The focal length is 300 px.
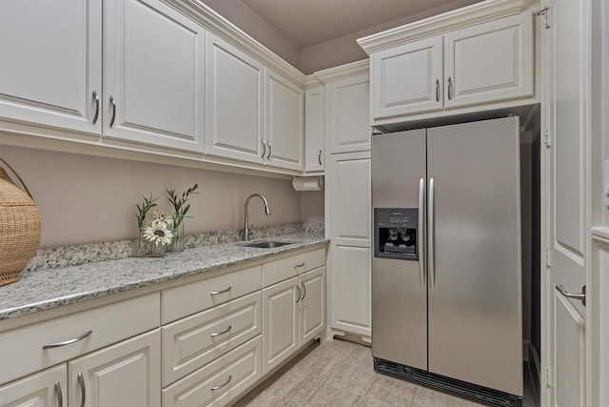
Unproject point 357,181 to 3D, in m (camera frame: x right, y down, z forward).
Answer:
(0.44, -0.18, 2.50)

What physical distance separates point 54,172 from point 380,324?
2.11 meters

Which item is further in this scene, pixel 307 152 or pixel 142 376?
pixel 307 152

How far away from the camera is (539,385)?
6.24 ft

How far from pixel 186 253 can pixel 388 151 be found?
4.86ft

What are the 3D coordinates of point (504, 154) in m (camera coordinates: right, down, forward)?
(1.16, -0.28, 1.76)

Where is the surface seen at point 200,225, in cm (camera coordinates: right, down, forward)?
(-75, 16, 219)

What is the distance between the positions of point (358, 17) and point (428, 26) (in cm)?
103

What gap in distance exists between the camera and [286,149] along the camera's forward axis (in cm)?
256

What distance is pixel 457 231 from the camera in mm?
1881

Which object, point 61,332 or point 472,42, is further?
point 472,42

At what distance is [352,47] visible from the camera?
121 inches

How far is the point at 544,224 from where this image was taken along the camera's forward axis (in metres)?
1.58

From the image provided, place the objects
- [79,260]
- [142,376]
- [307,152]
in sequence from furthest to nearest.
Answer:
[307,152] > [79,260] > [142,376]

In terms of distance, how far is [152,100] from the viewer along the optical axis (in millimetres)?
1531

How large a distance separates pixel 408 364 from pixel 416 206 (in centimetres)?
106

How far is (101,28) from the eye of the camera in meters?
1.32

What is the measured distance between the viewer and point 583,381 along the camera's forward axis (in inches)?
39.4

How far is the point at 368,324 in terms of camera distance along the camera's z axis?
2457 millimetres

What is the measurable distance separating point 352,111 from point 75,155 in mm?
1942

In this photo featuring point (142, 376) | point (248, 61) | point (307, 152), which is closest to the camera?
point (142, 376)

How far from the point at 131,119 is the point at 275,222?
169 cm
